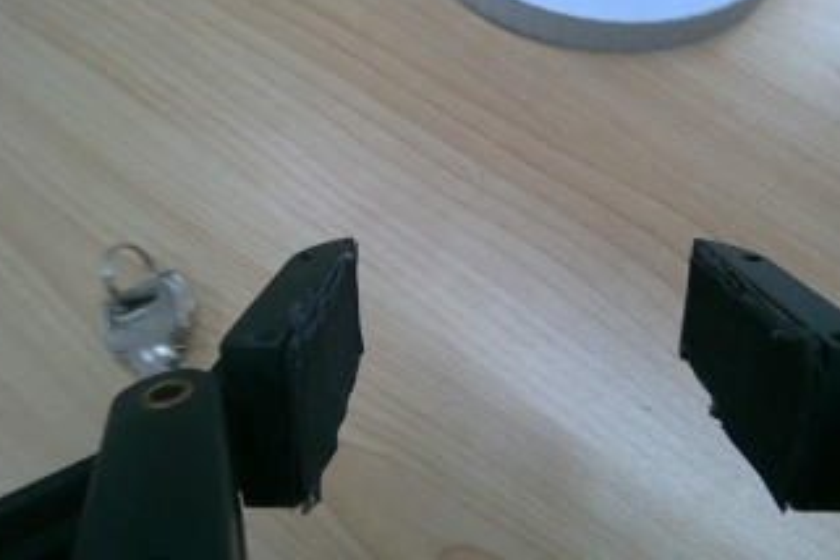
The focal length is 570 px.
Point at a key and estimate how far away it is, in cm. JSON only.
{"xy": [145, 312], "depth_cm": 17.0}
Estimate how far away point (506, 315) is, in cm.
18.2
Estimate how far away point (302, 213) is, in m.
0.197
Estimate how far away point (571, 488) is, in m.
0.160
